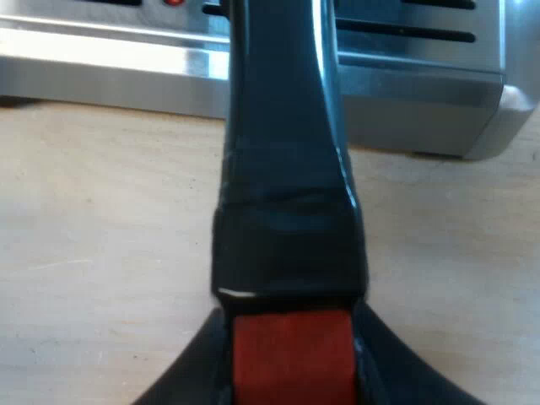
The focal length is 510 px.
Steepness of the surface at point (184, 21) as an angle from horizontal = 1 degree
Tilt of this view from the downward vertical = 14 degrees
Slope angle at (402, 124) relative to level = 70 degrees
